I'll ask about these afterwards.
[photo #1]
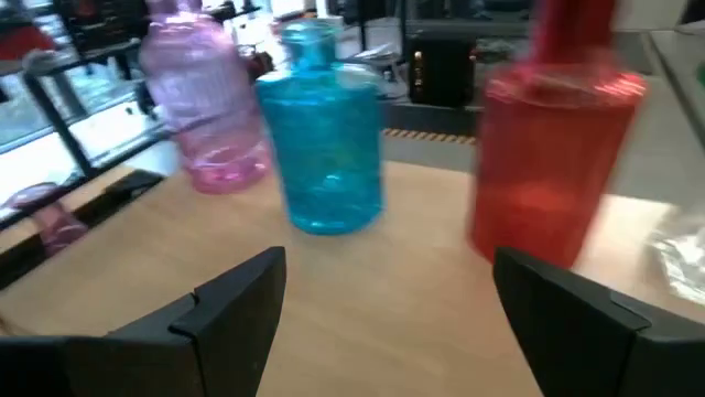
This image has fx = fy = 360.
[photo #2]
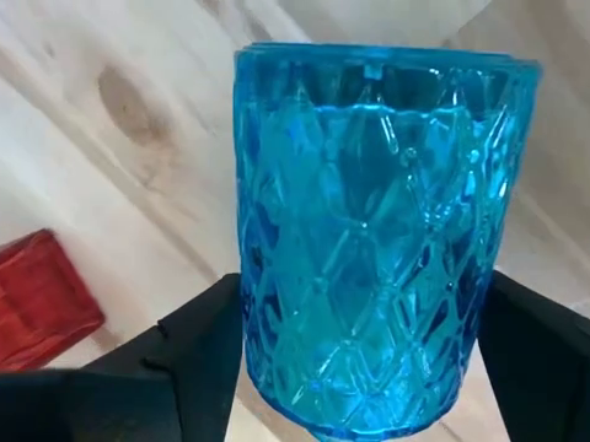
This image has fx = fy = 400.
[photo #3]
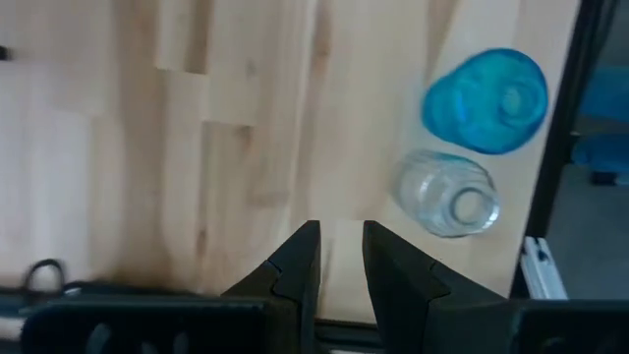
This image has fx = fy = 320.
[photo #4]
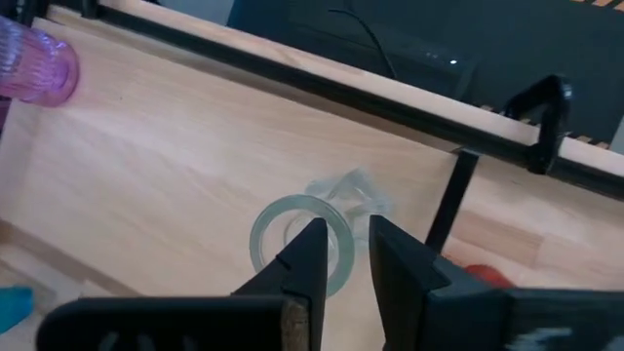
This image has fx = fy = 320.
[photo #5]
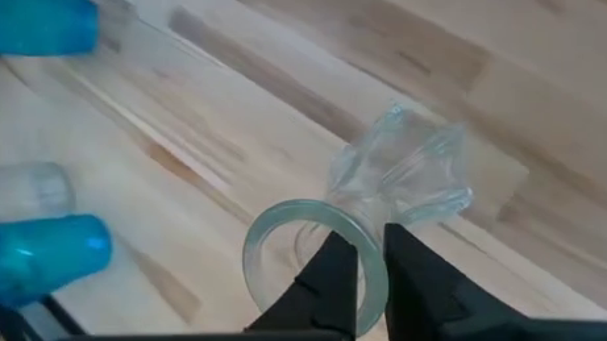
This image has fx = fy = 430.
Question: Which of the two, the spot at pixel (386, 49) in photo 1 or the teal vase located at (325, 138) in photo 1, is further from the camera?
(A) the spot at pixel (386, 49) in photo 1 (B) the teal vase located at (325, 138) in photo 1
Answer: (A)

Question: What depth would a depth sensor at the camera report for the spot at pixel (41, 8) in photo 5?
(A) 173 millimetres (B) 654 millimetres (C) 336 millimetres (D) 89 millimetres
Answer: (C)

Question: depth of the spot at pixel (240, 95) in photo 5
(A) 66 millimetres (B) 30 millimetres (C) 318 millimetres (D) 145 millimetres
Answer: (C)

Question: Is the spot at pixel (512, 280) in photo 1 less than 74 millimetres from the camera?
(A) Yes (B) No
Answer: (B)

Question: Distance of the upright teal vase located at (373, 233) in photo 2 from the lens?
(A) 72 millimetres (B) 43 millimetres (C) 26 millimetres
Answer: (A)

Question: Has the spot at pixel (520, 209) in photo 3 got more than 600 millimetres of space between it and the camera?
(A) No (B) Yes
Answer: (A)

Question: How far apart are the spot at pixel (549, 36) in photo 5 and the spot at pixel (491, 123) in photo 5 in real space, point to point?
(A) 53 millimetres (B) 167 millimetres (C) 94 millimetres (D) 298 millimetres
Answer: (A)

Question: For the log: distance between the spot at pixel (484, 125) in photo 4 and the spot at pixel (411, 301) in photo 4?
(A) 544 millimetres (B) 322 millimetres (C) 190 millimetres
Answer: (B)

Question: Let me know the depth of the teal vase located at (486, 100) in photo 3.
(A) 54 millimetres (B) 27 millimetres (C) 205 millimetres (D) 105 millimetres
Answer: (C)

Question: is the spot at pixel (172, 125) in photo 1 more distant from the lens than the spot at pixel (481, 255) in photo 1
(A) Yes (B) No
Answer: (A)

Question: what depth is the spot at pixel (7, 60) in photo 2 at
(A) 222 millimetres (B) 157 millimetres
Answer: (B)

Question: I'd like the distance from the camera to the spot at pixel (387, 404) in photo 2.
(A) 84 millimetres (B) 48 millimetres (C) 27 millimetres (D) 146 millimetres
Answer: (A)

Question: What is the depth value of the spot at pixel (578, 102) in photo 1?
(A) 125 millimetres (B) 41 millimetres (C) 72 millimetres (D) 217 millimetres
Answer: (A)

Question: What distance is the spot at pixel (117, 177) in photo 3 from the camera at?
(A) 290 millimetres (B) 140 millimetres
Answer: (A)

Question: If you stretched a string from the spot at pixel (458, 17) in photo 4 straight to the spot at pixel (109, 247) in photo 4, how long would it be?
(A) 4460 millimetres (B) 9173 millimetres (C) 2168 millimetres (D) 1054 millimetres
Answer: (D)

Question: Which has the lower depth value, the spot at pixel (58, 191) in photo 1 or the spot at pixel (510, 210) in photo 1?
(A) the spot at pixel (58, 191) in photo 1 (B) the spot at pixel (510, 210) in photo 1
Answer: (B)

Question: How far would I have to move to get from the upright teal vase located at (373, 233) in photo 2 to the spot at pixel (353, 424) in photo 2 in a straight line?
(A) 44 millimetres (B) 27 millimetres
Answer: (A)

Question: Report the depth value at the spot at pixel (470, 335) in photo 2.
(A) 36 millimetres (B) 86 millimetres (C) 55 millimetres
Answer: (B)

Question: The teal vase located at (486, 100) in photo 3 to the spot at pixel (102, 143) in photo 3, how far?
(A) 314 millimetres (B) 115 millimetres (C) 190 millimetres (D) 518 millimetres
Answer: (A)

